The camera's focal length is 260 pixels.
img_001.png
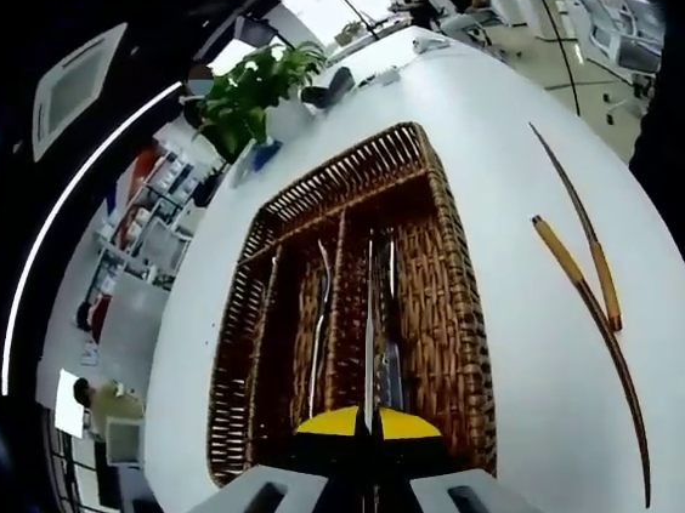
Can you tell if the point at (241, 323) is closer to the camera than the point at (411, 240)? no
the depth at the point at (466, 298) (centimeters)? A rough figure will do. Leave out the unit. 12
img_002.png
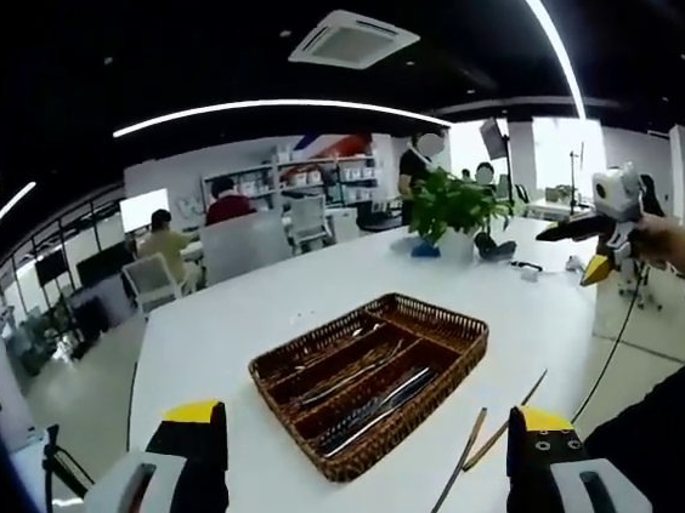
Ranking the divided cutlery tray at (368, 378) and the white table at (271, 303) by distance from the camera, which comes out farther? white table
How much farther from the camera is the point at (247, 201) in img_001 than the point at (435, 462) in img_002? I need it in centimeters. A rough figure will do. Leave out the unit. 42
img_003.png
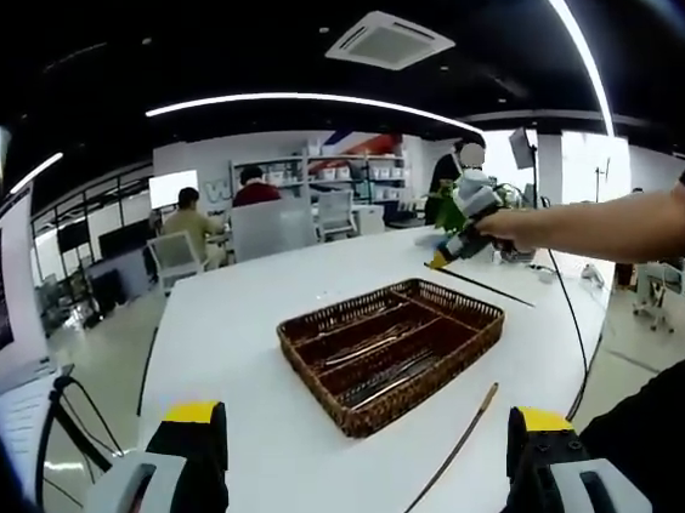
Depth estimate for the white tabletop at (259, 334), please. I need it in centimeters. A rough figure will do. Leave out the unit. 51
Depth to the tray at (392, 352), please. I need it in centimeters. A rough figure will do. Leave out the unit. 38
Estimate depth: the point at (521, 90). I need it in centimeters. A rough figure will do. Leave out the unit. 267
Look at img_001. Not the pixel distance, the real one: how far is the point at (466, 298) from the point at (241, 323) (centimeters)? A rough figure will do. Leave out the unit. 25
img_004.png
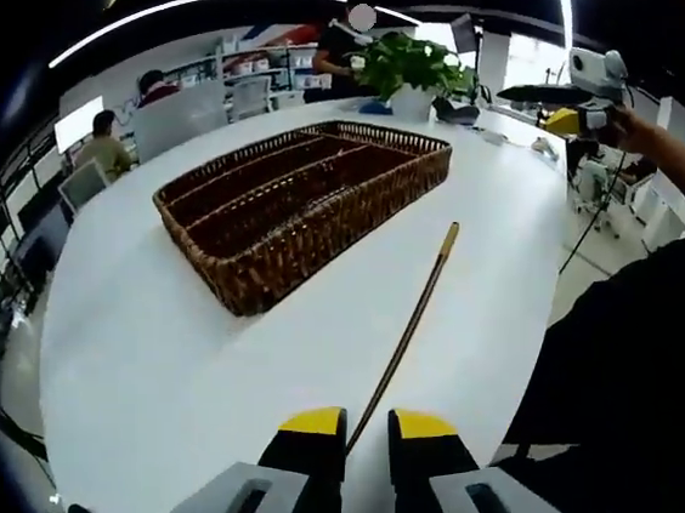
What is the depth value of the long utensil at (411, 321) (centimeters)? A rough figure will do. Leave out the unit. 17
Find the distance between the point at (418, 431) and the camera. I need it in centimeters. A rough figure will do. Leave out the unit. 8
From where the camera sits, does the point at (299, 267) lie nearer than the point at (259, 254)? no
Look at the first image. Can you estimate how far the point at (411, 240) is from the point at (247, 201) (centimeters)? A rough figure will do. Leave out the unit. 54
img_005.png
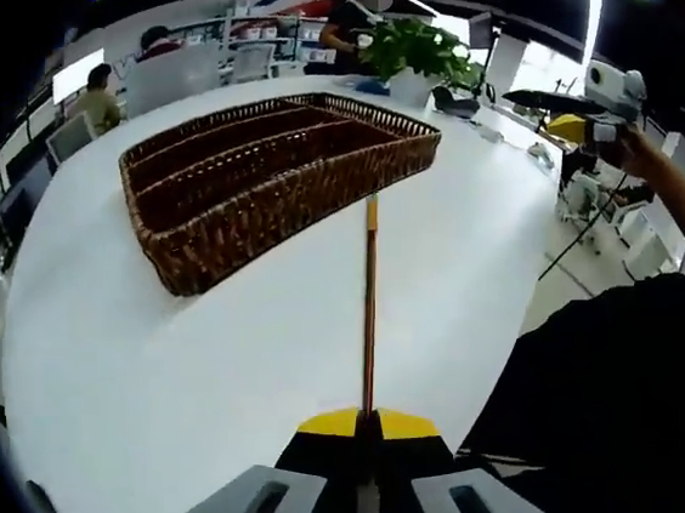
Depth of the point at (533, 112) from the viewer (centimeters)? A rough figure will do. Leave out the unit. 269
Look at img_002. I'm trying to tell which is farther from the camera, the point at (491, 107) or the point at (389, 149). point at (389, 149)
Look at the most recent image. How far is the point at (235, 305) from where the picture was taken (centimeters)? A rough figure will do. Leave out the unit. 16
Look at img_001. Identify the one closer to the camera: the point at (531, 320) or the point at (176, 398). point at (531, 320)
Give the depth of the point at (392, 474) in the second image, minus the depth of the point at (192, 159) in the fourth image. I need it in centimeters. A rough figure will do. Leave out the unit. -35
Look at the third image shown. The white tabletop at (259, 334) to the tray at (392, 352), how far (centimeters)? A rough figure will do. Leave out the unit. 29
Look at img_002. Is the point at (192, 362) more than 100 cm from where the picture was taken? no
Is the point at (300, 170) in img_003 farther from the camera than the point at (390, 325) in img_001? yes
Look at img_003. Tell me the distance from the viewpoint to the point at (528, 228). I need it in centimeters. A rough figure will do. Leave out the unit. 31
